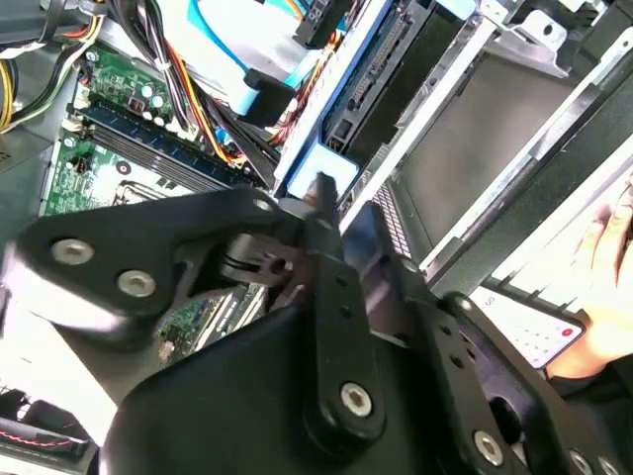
As far as I can tell, the spot at pixel <586, 187> is 34.4 centimetres from the camera.
As far as I can tell, the spot at pixel <395, 297> is 11.9 centimetres from the camera.
As far as I can tell, the spot at pixel <278, 346> is 7.7 centimetres from the camera.
As far as I can tell, the spot at pixel <58, 286> is 6.3 centimetres from the camera.
As far as I can tell, the spot at pixel <588, 371> is 49.1 centimetres from the camera.
As far as I can tell, the spot at pixel <64, 306> is 6.3 centimetres from the camera.
From the lens, the spot at pixel <426, 393> is about 8.3 centimetres away.
